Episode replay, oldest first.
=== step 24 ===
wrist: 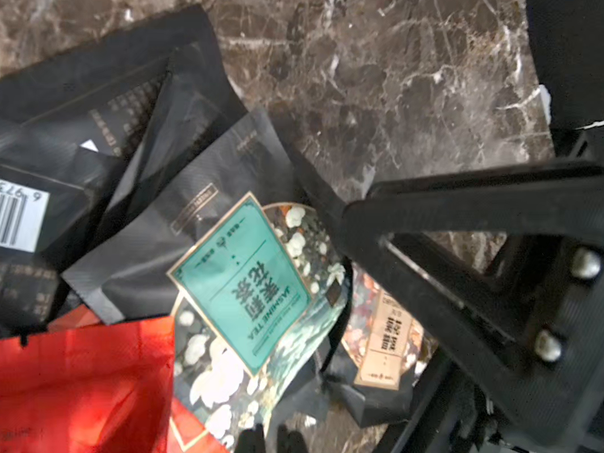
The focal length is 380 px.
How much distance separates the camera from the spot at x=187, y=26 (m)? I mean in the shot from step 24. It's 0.137 meters away.
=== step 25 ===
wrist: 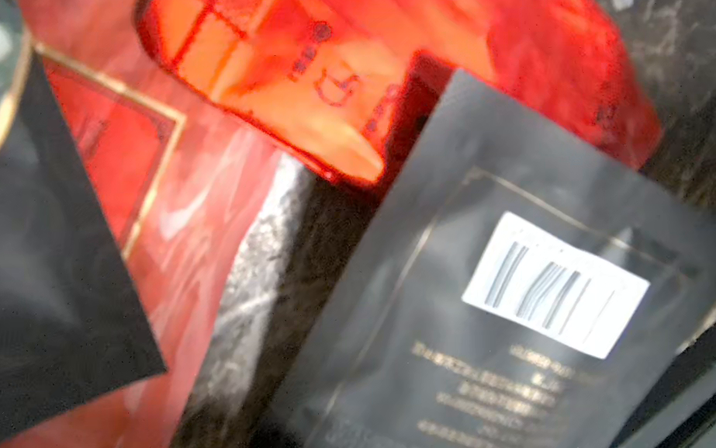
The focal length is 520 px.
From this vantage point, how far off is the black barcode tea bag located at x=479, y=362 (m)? 0.095 meters, roughly.
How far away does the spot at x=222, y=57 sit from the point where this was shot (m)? Roughly 0.069 meters from the viewpoint.
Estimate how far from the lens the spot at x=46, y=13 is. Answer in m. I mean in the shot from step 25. About 0.059 meters from the camera.
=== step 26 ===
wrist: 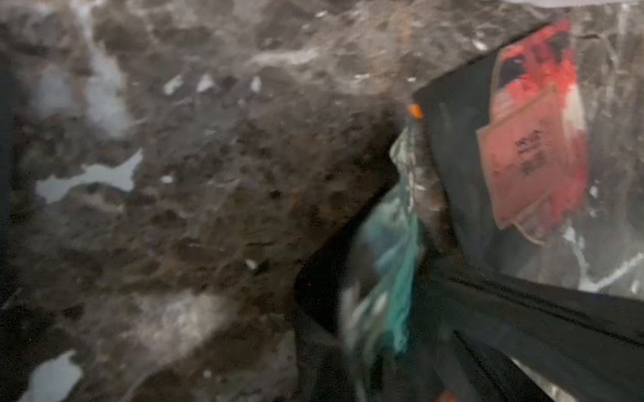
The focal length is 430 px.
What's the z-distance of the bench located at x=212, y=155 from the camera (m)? I'd estimate 0.103 meters.
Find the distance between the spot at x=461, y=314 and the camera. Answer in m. 0.102 meters or so.
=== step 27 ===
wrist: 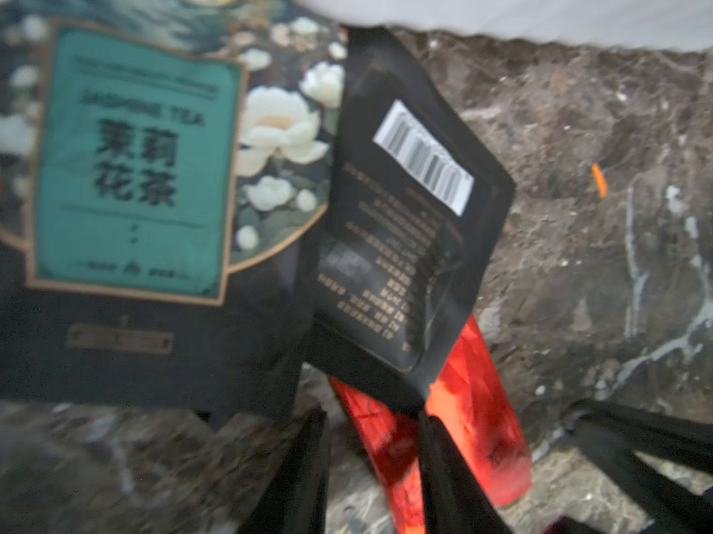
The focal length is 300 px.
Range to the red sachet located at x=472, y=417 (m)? Roughly 0.096 meters.
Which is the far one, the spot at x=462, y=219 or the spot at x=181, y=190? the spot at x=462, y=219
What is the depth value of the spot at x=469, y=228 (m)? About 0.099 meters from the camera.
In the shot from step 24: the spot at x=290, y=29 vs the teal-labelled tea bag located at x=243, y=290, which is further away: It's the spot at x=290, y=29.
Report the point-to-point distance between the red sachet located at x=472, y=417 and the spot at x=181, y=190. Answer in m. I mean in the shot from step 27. The distance is about 0.100 meters.
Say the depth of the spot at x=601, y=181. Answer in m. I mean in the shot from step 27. It's 0.124 meters away.
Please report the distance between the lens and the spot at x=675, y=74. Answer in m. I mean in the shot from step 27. The depth is 0.130 meters.
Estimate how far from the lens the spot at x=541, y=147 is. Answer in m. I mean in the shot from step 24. Roughly 0.353 meters from the viewpoint.
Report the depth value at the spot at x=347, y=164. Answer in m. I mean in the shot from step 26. Roughly 0.122 meters.
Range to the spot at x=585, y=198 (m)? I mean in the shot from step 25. Around 0.091 meters.
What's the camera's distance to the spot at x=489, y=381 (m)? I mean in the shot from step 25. About 0.098 meters.
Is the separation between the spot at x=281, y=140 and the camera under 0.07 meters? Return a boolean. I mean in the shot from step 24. False
